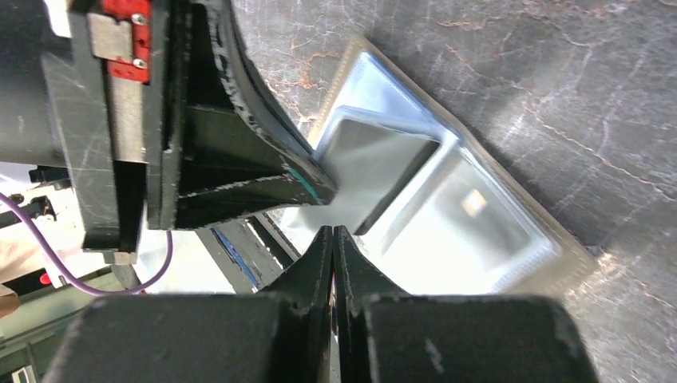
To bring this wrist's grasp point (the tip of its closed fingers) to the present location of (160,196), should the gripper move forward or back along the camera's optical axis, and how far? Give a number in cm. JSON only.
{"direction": "back", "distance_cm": 2.7}

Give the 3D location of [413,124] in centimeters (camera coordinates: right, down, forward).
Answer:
(3.8, -3.4, 17.1)

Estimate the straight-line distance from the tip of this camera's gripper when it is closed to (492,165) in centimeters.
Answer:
7.9

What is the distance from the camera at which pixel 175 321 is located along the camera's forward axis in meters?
0.032

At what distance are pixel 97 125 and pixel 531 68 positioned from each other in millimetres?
151

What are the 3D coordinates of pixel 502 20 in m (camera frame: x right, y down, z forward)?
(0.068, -0.071, 0.140)

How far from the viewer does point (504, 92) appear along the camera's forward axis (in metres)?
0.147

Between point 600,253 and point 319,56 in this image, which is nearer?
point 600,253

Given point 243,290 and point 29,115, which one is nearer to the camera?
point 29,115

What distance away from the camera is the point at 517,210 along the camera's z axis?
0.511 ft

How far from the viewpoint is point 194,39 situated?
96 mm

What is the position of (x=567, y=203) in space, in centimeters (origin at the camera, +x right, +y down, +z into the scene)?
(9.5, 0.4, 14.0)

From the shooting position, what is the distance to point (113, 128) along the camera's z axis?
9.0 centimetres

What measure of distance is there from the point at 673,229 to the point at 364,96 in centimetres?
14.7

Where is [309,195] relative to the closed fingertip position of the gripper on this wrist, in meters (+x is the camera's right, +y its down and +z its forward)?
(-0.012, -0.016, 0.020)

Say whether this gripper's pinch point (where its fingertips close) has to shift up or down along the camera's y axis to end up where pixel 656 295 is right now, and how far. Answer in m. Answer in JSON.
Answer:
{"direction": "down", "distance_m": 0.021}

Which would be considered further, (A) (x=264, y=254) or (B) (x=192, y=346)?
(A) (x=264, y=254)

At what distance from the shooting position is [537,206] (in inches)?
5.86

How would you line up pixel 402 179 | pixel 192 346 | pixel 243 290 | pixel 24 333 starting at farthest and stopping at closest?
pixel 24 333 > pixel 243 290 > pixel 402 179 > pixel 192 346

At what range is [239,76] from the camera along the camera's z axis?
0.329 feet

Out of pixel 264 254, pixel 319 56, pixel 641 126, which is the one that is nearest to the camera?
pixel 641 126

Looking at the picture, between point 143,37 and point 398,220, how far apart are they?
0.528ft

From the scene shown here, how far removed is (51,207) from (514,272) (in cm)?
151.8

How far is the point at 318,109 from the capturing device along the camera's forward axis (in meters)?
0.233

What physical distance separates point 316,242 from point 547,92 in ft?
0.354

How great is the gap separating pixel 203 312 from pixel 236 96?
3.14 inches

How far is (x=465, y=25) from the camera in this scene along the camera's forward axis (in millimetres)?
151
